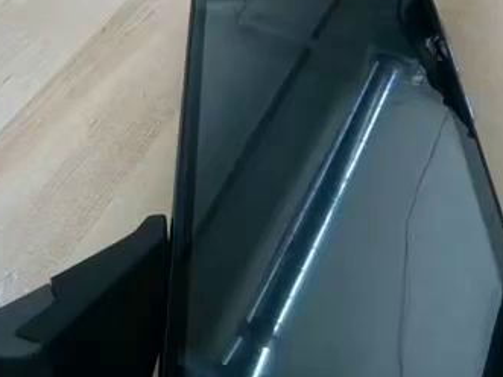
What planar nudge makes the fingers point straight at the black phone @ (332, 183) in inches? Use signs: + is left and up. (+0.1, +0.7)
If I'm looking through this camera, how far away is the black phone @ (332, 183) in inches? 3.8
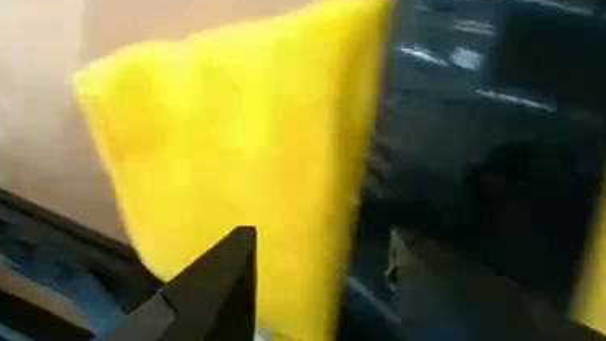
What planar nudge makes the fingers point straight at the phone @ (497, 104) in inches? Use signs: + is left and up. (-1.8, +0.9)
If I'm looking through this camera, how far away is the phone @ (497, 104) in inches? 5.1
